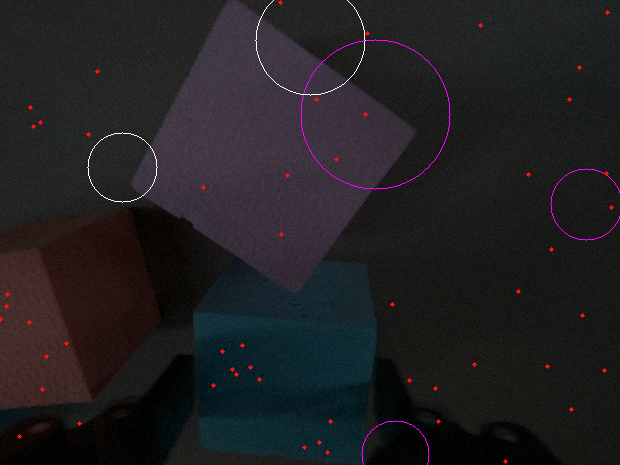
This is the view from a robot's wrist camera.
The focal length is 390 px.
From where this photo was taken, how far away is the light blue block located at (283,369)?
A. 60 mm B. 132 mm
B
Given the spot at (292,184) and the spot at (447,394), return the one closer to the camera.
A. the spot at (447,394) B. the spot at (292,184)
B
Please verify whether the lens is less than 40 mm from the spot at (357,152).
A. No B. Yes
A
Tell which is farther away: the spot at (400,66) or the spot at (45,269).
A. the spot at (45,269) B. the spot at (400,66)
B
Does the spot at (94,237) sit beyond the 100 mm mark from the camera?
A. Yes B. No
A
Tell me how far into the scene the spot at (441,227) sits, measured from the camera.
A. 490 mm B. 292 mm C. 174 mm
C
